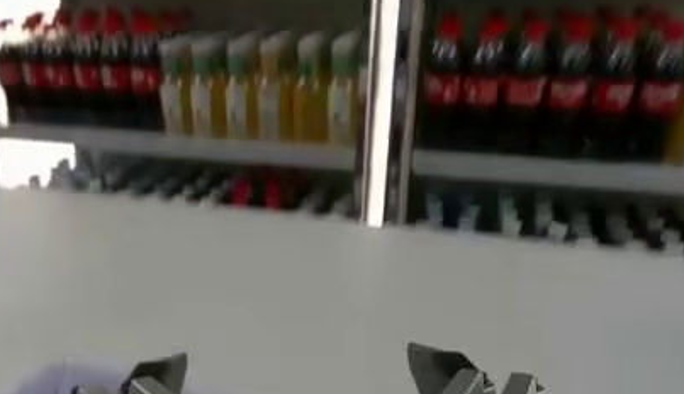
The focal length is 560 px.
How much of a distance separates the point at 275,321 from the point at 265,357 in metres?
0.036

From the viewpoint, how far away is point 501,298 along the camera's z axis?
1.321 feet

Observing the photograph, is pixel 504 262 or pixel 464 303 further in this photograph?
pixel 504 262

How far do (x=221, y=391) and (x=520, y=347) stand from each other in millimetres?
184

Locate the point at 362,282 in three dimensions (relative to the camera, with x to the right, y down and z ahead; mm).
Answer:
(14, 63, 410)

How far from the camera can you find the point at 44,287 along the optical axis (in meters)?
0.386

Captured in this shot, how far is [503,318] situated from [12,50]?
0.809 metres

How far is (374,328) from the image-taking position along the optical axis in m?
0.361

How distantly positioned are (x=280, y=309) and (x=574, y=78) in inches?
18.84

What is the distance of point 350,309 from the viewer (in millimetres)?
380

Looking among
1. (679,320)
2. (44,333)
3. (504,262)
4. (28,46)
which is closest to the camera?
(44,333)

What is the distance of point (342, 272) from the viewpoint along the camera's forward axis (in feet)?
1.390

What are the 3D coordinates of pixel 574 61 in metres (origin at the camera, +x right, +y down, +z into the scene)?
(0.260, -0.151, 0.678)

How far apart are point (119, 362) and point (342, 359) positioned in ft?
0.437

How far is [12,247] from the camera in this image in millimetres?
436

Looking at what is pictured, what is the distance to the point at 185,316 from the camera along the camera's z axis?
36.2 cm

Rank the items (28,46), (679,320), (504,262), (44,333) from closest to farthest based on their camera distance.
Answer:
(44,333) → (679,320) → (504,262) → (28,46)

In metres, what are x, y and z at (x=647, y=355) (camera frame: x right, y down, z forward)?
(0.183, 0.096, 0.351)

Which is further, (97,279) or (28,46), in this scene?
(28,46)

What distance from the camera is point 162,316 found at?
14.21 inches

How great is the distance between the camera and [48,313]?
0.358m

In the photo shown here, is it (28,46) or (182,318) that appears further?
(28,46)

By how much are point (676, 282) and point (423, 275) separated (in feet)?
0.601
